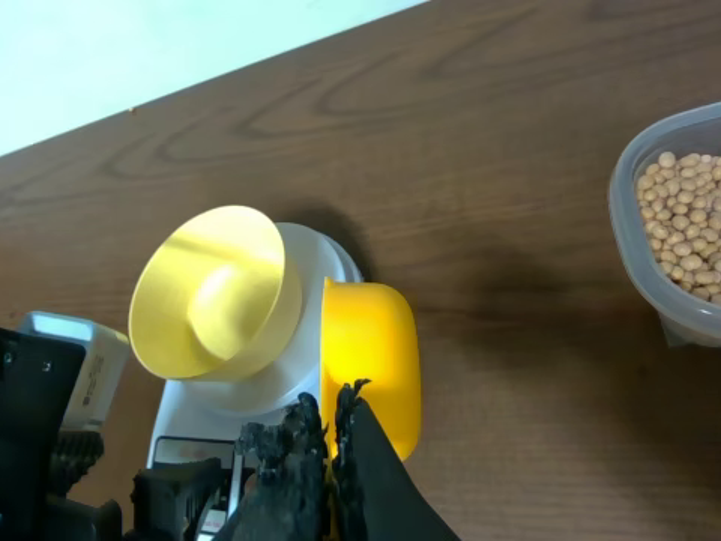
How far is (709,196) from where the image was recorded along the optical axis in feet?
0.806

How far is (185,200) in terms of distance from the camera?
1.575 feet

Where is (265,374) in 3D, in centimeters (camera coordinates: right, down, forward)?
(-6.1, 6.6, 30.5)

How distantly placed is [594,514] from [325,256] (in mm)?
207

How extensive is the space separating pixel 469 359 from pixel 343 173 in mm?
195

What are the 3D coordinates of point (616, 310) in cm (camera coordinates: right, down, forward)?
(14.5, 2.3, 29.0)

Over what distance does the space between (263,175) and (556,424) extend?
1.046 feet

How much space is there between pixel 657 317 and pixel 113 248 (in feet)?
1.540

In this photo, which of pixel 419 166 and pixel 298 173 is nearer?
pixel 419 166

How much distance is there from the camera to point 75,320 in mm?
185

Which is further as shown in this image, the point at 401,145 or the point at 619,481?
the point at 401,145

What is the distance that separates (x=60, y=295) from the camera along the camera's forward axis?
0.482 metres

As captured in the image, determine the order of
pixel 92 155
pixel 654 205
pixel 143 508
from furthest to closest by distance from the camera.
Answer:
pixel 92 155
pixel 654 205
pixel 143 508

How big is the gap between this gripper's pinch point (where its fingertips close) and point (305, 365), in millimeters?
210

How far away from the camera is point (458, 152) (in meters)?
0.385

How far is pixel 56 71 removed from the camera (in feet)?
1.835

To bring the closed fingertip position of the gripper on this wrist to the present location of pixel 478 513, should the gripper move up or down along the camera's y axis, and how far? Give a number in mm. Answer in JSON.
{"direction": "down", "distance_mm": 95}

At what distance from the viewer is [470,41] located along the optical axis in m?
0.437

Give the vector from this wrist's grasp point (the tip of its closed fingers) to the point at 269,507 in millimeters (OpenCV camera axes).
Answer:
(-3, -3, -32)

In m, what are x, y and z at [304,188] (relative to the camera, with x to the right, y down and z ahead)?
(-0.050, -0.072, 0.427)

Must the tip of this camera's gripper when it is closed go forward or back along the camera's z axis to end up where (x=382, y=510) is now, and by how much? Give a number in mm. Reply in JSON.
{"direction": "back", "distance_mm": 33}

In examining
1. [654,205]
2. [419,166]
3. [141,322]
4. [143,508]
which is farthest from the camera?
[419,166]

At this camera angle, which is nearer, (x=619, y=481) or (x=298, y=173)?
(x=619, y=481)

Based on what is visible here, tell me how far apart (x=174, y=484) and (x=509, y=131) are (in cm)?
32.5

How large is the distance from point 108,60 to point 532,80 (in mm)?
467

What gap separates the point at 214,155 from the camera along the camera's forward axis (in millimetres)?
497

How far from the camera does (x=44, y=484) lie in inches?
6.82
